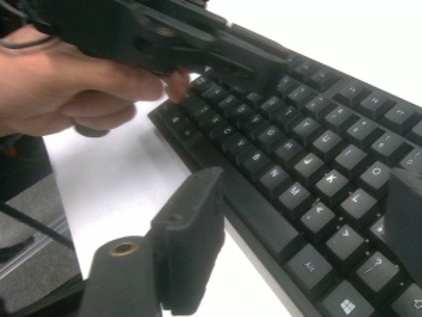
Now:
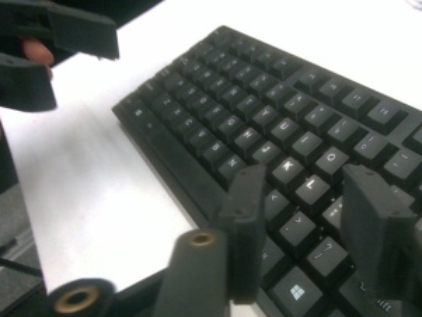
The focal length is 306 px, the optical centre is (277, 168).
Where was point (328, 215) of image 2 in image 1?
[376, 230]
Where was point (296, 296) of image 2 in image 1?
[347, 311]
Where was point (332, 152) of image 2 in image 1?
[377, 166]
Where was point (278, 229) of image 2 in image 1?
[324, 241]
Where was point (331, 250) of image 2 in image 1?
[381, 265]
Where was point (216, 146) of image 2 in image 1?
[257, 156]
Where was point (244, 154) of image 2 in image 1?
[286, 165]
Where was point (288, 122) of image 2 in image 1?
[329, 135]
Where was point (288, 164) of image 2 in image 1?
[331, 177]
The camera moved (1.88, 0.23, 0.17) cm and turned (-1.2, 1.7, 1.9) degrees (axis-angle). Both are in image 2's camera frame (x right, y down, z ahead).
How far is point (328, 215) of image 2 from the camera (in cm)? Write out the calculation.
Match in image 1: (376, 230)
Lens distortion: small
Without the rotation = (376, 230) rotated by (1.2, -1.7, -1.9) degrees = (368, 220)
Shift in x = 368 - 328 = 40 px
Pixels from centre = 368 - 277 = 91 px
Depth = (focal length * move right - pixels from centre * move ahead) / shift = (306 * 1.88 - 91 * 0.17) / 40 = (575.28 - 15.47) / 40 = 559.81 / 40 = 14.0 cm
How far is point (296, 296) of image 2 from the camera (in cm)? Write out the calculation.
Match in image 1: (347, 311)
Lens distortion: small
Without the rotation = (347, 311) rotated by (1.2, -1.7, -1.9) degrees = (341, 300)
Shift in x = 341 - 296 = 45 px
Pixels from centre = 341 - 277 = 64 px
Depth = (focal length * move right - pixels from centre * move ahead) / shift = (306 * 1.88 - 64 * 0.17) / 45 = (575.28 - 10.88) / 45 = 564.4 / 45 = 12.5 cm
